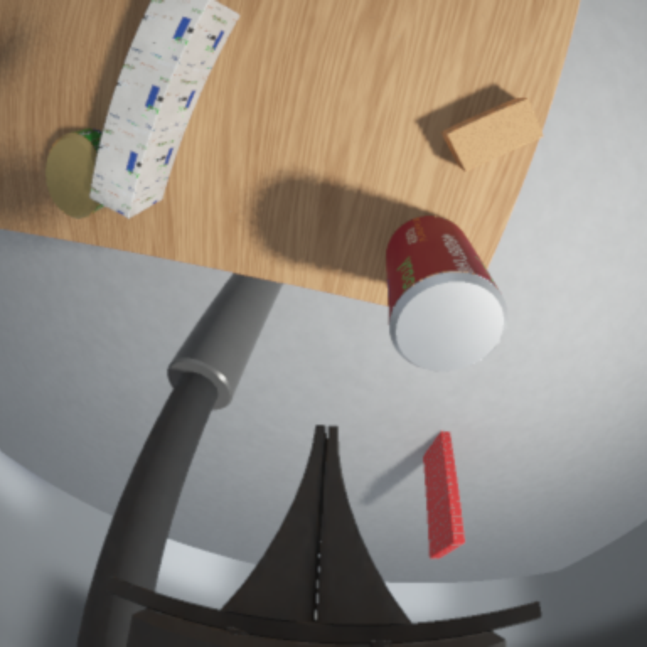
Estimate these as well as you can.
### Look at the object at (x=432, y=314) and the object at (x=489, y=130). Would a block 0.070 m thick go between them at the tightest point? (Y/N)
N

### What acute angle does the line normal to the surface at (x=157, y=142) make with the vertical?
89°

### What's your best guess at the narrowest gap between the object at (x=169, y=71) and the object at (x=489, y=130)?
0.182 m

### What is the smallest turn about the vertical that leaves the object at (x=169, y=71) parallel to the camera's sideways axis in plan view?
62°

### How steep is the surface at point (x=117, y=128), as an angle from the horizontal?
0°

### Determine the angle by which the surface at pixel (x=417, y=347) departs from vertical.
90°

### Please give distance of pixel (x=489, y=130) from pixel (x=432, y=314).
0.141 m

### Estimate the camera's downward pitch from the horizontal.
53°

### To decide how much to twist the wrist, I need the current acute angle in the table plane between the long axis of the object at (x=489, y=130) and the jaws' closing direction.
32°

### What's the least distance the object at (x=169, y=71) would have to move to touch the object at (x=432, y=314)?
0.198 m

